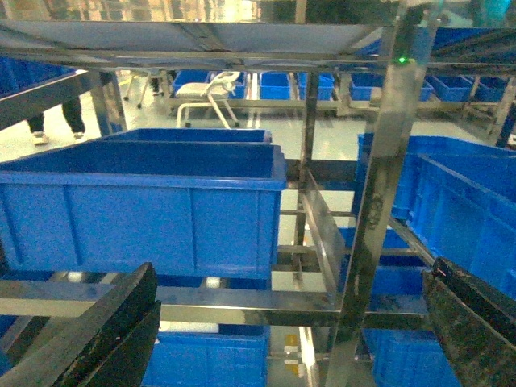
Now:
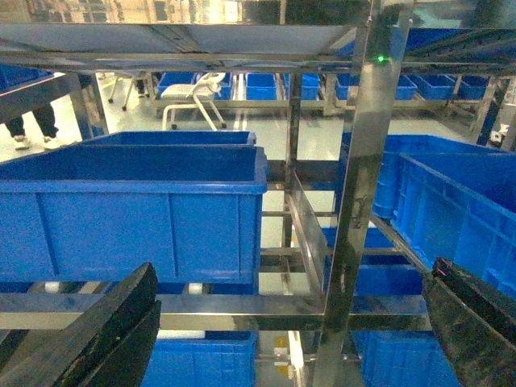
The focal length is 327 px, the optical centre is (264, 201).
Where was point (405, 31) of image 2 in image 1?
[432, 30]
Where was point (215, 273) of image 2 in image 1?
[233, 268]
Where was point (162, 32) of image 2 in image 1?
[189, 30]
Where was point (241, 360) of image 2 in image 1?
[253, 356]
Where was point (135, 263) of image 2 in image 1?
[154, 256]
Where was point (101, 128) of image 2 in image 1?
[120, 125]
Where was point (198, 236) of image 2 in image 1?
[217, 231]
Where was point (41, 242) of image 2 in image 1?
[66, 233]
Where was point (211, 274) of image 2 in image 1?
[229, 269]
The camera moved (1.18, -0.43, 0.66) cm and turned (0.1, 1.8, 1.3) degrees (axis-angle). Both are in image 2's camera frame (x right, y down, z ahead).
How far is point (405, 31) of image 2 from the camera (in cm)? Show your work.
Match in image 1: (432, 30)
Lens distortion: small
With the camera's turn undone = (432, 30) rotated by (-0.1, -1.8, -1.3) degrees = (415, 30)
Disparity in x = 415 - 405 = 10 px
Pixels from centre = 415 - 264 = 151 px
Depth = (focal length * move right - pixels from centre * move ahead) / disparity = (327 * 1.18 - 151 * 0.66) / 10 = (385.86 - 99.66) / 10 = 286.2 / 10 = 28.6 cm
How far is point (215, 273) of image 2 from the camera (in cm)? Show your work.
Match in image 1: (233, 268)
Lens distortion: small
With the camera's turn undone = (233, 268) rotated by (-0.1, -1.8, -1.3) degrees = (224, 270)
Disparity in x = 224 - 215 = 9 px, too small to triangulate
Depth: about 50.8 cm
